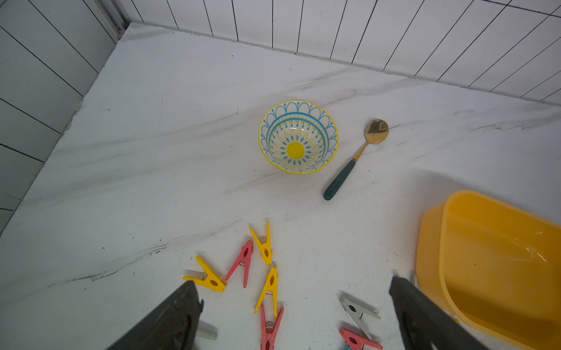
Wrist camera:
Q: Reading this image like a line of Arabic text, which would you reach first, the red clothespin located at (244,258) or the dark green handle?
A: the dark green handle
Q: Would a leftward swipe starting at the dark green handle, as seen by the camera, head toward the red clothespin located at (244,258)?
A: yes
